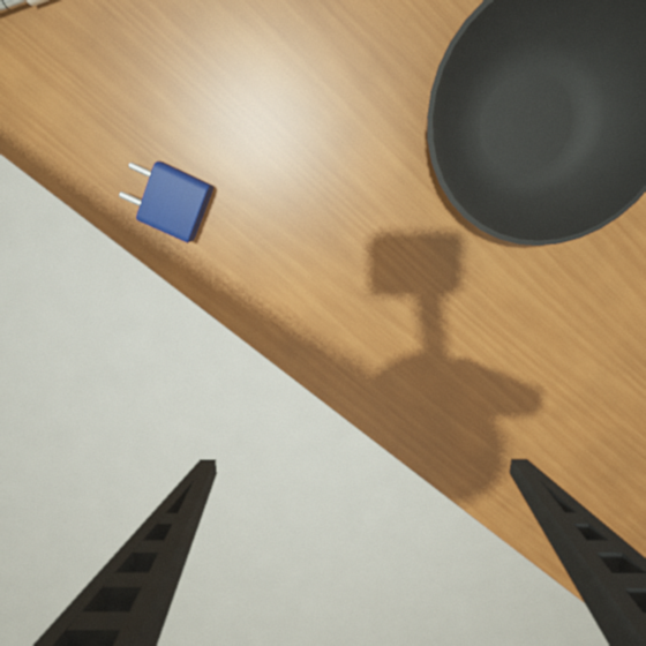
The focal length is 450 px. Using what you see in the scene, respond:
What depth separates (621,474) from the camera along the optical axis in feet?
1.168

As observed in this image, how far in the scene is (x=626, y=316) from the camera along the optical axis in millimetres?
317

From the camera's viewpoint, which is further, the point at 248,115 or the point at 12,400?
the point at 12,400

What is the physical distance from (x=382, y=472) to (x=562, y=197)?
106.0 centimetres

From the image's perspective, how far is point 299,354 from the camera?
1.061 feet

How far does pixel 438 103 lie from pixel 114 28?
0.192 metres

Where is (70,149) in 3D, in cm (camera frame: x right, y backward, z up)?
(-15.8, -28.1, 10.9)

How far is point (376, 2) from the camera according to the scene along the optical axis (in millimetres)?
259

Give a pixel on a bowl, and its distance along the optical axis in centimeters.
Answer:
(542,117), 27.4 centimeters

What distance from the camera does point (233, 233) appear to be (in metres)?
0.297

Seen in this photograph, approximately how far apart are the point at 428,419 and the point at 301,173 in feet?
0.654

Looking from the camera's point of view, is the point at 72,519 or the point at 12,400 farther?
the point at 72,519

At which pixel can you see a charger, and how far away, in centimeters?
[171,200], 27.3 centimeters

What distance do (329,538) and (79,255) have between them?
0.997 metres

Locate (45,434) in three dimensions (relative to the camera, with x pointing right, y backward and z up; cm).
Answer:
(-72.7, -117.8, -29.2)

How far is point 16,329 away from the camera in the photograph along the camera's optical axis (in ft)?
3.581

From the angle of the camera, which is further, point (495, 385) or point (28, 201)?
point (28, 201)

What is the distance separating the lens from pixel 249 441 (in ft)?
3.903

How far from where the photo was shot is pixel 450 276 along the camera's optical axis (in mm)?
307
